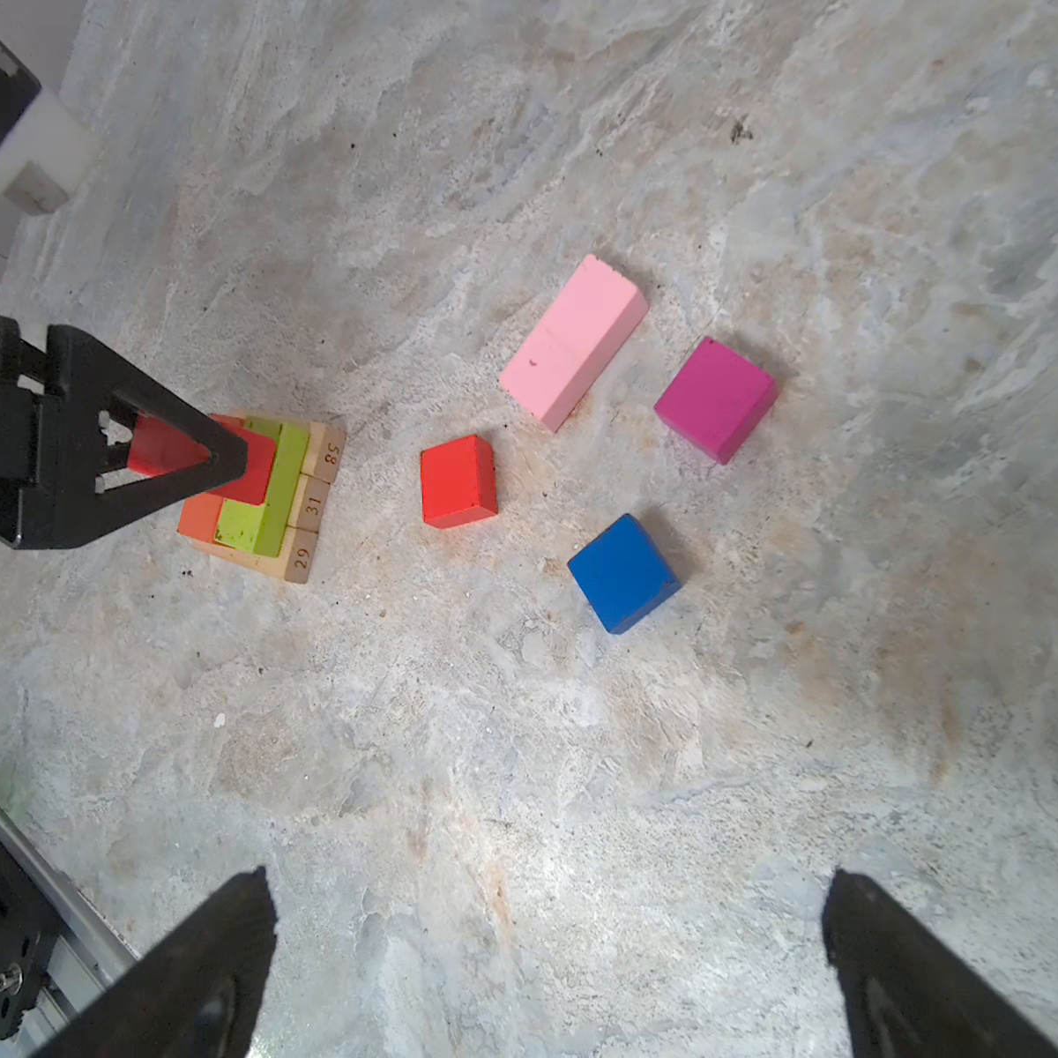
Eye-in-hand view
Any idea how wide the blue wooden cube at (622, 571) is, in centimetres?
The blue wooden cube at (622, 571): about 3.0 centimetres.
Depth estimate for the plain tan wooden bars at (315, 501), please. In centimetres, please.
29.3 centimetres, roughly.
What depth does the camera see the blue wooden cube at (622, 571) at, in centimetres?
21.1 centimetres, roughly.
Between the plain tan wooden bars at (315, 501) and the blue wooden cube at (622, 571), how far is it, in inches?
Somewhere around 6.5 inches.
